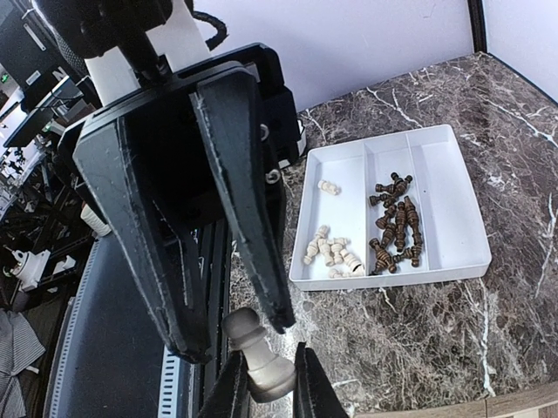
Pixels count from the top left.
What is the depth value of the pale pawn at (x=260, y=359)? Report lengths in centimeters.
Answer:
7.6
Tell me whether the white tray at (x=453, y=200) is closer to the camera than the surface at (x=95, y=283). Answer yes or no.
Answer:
Yes
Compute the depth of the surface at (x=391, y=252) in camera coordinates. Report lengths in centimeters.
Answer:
38.5
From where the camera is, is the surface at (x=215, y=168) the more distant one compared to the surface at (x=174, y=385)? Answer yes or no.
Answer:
No
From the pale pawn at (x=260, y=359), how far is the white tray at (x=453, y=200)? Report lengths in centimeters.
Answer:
41.7
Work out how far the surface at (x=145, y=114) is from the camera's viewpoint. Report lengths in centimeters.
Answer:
9.6
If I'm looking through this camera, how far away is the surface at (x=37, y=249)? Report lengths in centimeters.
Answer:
253.7
